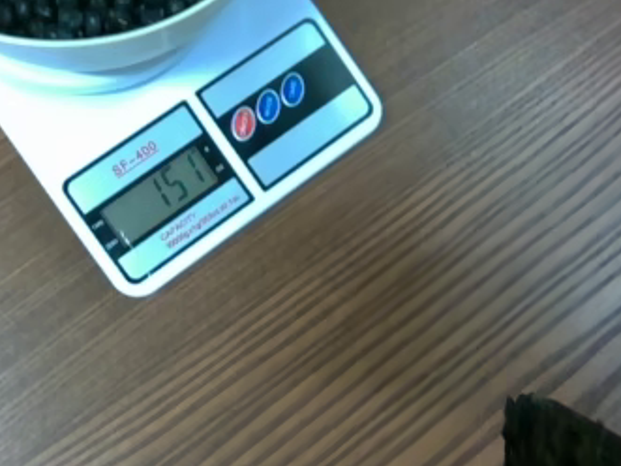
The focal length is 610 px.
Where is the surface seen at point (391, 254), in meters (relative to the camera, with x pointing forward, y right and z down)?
(0.304, 0.038, 0.010)

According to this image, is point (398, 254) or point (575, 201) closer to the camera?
point (398, 254)

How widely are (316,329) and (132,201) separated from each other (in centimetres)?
10.4

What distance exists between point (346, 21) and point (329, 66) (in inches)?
1.66

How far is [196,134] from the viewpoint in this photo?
0.885 feet

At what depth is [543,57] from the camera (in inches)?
13.18

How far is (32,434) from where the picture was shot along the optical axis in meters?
0.260

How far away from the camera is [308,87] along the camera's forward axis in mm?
285

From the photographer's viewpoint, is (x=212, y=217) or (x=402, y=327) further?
(x=402, y=327)

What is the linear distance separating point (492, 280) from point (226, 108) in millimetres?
156

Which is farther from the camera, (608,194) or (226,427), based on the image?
(608,194)

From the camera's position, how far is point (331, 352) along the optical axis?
0.293 metres

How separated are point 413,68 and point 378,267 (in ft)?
0.344

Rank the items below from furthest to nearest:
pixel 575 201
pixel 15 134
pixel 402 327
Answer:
pixel 575 201
pixel 402 327
pixel 15 134

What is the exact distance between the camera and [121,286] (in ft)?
0.849

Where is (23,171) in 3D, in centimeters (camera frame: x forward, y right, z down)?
(27.2, -13.5, -2.9)

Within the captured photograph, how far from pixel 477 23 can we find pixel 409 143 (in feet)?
0.256

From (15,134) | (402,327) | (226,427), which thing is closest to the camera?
(15,134)

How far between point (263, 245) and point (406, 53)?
0.410 ft

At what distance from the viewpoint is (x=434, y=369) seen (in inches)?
11.89

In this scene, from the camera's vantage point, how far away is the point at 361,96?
0.292m

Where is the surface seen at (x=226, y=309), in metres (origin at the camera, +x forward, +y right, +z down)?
(0.285, -0.040, 0.035)

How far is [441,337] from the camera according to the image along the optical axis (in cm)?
30.5
